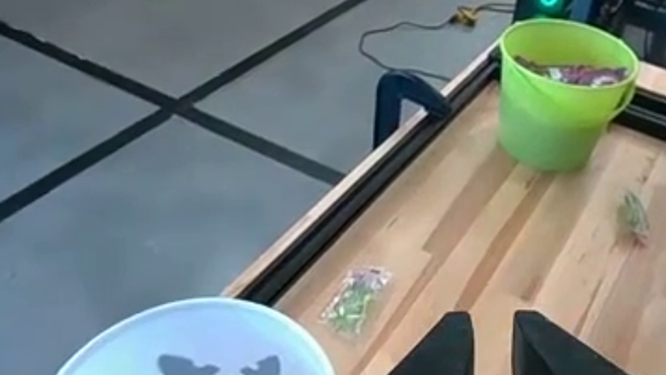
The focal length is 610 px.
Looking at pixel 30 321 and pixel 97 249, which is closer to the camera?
pixel 30 321

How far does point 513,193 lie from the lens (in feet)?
2.02

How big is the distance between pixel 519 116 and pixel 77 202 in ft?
5.29

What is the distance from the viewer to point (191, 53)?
265.9 centimetres

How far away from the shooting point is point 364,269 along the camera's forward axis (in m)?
0.54

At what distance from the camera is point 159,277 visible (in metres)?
1.69

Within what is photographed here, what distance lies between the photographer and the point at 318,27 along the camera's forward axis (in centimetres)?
285.7

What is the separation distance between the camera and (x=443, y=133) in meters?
0.69

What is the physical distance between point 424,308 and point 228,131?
70.56 inches

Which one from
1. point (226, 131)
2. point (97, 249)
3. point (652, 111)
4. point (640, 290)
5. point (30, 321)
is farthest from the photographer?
point (226, 131)

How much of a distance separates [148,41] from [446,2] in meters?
1.43

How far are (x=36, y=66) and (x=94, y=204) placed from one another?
2.962ft

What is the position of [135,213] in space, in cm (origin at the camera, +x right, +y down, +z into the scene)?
(-56.3, 8.1, 188.9)

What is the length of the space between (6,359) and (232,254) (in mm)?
566

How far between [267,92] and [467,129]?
1.79 m

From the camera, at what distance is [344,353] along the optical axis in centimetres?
47.0

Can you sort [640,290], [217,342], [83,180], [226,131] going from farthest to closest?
1. [226,131]
2. [83,180]
3. [640,290]
4. [217,342]

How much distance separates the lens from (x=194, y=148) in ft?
7.01

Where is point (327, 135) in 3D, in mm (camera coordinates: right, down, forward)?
(-10, -181, 2196)

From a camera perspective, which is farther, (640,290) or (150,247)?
(150,247)

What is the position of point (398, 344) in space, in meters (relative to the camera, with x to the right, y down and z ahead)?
(0.052, 0.125, 0.474)

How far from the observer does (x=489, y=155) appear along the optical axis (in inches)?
26.09
